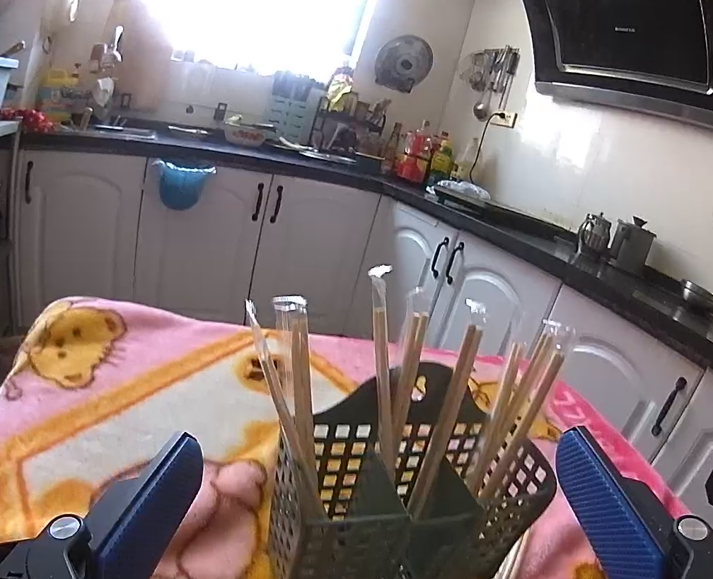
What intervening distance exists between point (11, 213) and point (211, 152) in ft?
2.172

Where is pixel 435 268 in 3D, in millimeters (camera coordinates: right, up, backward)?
(237, 63, -1303)

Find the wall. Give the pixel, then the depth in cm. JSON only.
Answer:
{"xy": [680, 170], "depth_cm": 109.1}

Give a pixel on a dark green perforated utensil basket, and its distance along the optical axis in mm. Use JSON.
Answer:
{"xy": [409, 520], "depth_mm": 212}

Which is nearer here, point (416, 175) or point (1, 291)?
point (1, 291)

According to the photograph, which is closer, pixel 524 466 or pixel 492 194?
pixel 524 466

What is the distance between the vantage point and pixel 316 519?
203 mm

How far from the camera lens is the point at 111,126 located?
127.4cm

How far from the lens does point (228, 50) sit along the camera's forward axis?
1.669m

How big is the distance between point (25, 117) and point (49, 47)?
1.915ft

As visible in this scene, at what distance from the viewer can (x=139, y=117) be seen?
1.532 metres

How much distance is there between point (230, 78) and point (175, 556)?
1.864m

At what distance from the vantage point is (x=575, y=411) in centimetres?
59.9

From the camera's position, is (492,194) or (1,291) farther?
(492,194)

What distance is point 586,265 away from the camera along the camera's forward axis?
972 mm

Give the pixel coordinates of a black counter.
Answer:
[516,223]

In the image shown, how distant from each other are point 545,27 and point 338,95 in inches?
36.83

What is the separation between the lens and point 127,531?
0.224 ft

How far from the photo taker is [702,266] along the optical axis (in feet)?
3.363

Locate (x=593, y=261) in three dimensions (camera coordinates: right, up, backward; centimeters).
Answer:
(66.5, 8.7, -110.3)
